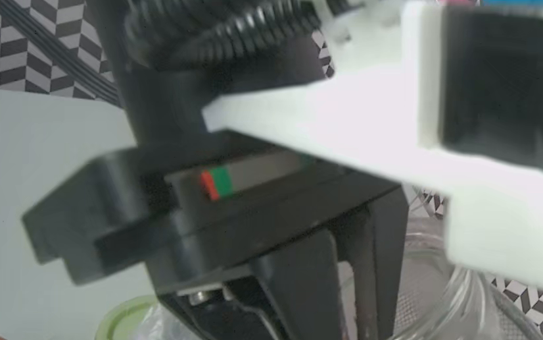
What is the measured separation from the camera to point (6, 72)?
718 mm

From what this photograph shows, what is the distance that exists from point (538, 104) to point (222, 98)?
0.265ft

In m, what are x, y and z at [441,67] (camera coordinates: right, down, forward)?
(0.030, -0.017, 0.074)

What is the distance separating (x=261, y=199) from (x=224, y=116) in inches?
0.85

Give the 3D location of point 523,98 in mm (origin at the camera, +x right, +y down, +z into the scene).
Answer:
(40, -11, 62)

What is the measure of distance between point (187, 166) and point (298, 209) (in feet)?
0.095

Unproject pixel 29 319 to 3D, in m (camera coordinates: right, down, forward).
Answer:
(-0.198, 0.122, 0.491)

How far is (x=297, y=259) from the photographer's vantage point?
12.0 cm

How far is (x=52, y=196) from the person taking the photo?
12.6 cm

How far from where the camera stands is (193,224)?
0.107m

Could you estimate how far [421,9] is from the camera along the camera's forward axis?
0.076m

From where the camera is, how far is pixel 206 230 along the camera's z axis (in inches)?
4.23

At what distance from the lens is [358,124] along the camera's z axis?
8.9 cm

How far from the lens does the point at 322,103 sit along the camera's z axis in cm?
9.6

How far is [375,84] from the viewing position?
8.5 centimetres

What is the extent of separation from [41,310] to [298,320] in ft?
1.427
